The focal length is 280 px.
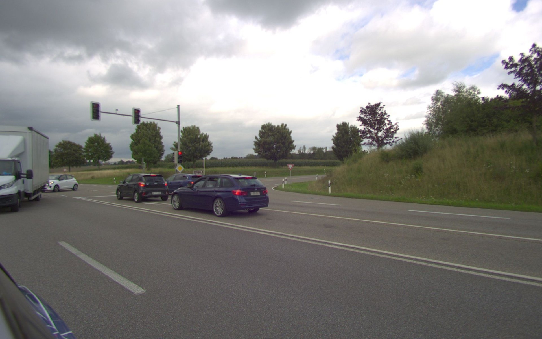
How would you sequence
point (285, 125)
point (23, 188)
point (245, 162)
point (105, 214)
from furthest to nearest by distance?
point (245, 162), point (285, 125), point (23, 188), point (105, 214)

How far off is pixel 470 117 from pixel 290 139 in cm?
4016

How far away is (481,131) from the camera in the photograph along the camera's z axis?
26.3m

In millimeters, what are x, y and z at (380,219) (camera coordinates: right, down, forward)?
(3656, 1592, 9021)

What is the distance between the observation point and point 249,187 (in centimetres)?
948

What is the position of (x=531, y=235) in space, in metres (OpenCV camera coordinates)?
(6.19, 1.52, 6.58)

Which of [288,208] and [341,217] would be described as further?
[288,208]

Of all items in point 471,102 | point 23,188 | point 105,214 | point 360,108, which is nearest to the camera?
point 105,214

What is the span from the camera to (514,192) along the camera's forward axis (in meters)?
14.8

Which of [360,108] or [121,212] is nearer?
[121,212]

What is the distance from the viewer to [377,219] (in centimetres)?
912

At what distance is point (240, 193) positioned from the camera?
9.27 m

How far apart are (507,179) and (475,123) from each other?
1317 centimetres

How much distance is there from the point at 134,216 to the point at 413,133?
22.1 m

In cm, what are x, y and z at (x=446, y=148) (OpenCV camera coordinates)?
(1447, -159, 2272)

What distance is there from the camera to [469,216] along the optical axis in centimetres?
965

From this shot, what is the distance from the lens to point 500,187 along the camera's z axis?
15.5 metres

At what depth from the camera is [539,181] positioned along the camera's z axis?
14689 millimetres

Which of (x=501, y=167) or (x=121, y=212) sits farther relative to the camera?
(x=501, y=167)

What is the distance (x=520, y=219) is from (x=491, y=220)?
3.88 ft

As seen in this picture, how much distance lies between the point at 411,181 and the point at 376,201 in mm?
5564

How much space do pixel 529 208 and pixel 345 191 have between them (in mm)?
12523

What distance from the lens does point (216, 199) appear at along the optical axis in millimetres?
9555
